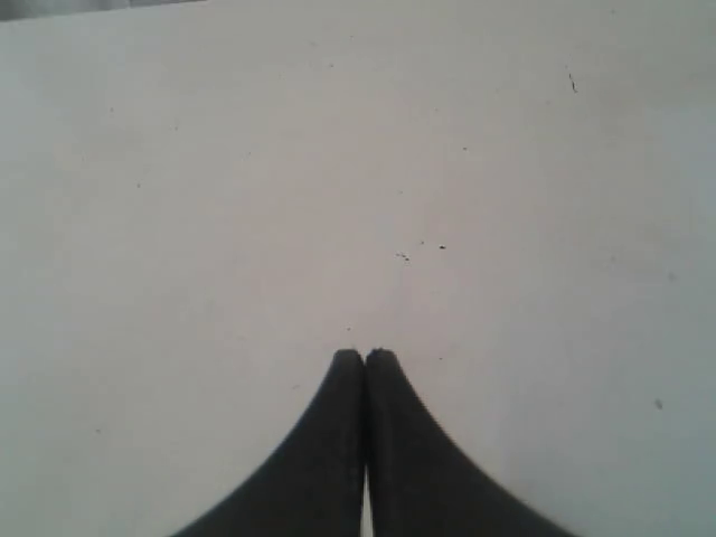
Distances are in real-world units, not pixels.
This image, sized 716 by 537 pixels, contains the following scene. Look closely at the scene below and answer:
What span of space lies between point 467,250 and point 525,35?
282mm

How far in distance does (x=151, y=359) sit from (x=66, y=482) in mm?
64

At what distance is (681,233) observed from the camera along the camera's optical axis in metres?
0.305

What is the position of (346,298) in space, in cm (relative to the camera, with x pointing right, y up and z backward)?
(-0.5, -2.9, -29.7)

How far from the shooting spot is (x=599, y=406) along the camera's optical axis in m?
0.237

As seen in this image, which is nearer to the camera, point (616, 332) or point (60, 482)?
point (60, 482)

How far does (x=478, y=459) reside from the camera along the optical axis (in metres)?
0.227

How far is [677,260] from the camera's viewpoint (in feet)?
0.957

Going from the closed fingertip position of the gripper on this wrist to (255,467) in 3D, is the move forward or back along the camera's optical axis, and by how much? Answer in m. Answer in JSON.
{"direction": "forward", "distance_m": 0.116}

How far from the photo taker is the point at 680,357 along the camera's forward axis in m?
0.250

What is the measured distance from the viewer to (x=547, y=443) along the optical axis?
0.749 ft

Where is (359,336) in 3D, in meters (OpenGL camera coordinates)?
(0.002, -0.047, -0.278)

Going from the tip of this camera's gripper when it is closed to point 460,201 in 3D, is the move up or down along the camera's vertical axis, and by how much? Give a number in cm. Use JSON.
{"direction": "up", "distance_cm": 5.8}

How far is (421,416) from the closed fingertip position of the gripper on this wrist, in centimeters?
3.2

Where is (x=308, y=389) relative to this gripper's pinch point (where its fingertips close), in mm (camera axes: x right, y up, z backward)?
(-24, -37, -139)

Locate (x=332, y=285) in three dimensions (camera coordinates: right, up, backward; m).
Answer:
(-0.013, -0.023, -0.304)

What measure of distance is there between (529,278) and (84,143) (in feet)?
1.173

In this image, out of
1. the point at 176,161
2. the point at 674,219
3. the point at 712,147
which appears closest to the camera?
the point at 674,219

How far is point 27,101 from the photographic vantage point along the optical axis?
505mm

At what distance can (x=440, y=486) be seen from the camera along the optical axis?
0.069 metres

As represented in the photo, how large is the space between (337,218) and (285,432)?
5.59 inches

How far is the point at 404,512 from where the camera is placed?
0.063m

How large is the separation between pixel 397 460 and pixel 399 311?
211 mm

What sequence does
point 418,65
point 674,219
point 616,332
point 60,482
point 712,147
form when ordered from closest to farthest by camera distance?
point 60,482, point 616,332, point 674,219, point 712,147, point 418,65

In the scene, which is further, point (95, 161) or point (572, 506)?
point (95, 161)

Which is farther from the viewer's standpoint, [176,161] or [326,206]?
[176,161]

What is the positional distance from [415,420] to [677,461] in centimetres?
18.4
